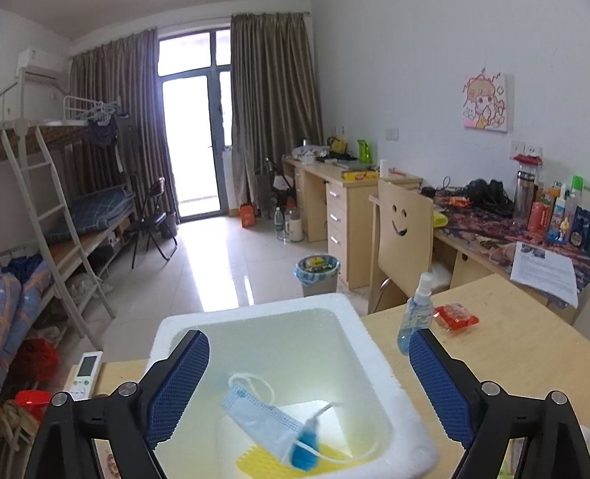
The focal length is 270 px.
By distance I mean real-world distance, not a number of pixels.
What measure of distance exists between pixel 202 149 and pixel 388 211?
2975mm

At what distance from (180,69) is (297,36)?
1572mm

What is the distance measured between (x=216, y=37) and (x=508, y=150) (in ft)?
11.719

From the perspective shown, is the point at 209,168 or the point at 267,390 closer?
the point at 267,390

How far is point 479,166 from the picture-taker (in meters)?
1.134

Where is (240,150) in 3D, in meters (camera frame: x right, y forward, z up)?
(-0.685, 3.263, 1.115)

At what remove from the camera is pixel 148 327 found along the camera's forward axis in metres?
1.550

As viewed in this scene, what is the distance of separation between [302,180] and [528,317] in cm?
224.0

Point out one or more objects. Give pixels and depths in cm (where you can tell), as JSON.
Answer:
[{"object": "light blue face mask", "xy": [261, 419], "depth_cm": 20.3}, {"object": "white foam box", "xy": [403, 395], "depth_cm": 13.6}, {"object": "remote control", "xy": [84, 372]}, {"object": "yellow mesh sheet", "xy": [261, 463]}, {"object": "wooden table", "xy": [528, 359], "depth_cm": 28.5}]

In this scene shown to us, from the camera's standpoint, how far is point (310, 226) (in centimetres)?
254.8

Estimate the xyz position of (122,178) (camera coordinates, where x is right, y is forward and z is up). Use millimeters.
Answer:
(-2128, 2822, 780)

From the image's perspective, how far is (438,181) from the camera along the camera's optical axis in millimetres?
1486

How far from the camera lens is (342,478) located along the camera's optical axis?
0.303ft

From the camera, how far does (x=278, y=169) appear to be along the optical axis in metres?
3.307

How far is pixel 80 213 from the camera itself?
2.339 metres

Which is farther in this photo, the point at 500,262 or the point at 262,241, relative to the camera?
the point at 262,241

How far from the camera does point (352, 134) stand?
2.550 metres

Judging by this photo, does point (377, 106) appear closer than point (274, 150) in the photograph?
Yes
